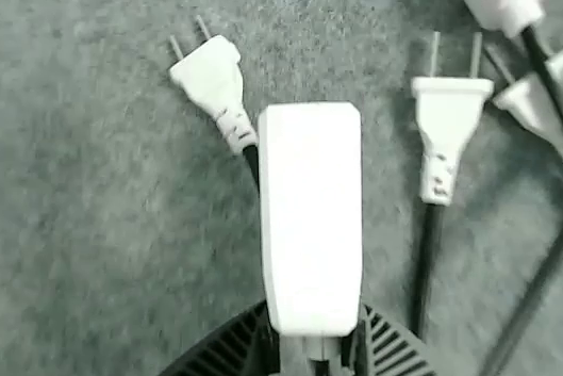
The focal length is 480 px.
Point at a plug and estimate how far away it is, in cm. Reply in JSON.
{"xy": [449, 109], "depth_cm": 14.9}
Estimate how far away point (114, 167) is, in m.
0.189
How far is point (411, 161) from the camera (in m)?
0.163
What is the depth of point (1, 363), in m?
0.211
